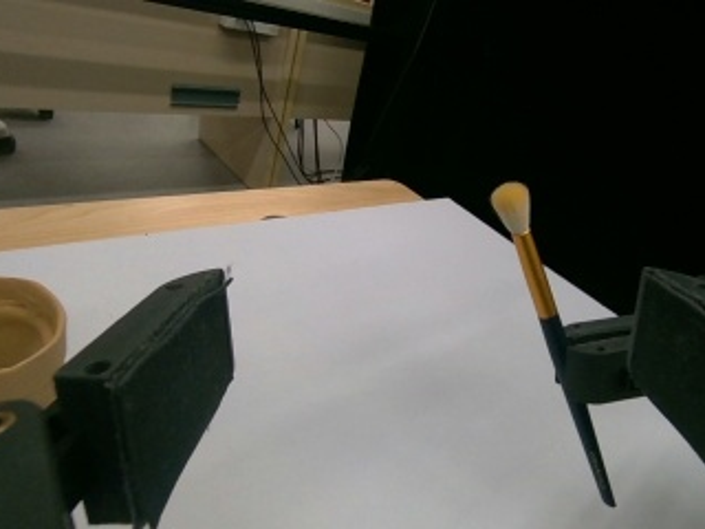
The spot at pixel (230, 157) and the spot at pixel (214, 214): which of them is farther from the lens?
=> spot at pixel (230, 157)
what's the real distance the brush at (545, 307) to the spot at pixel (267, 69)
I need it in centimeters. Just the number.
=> 152.7
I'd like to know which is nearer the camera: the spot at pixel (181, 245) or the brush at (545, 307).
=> brush at (545, 307)
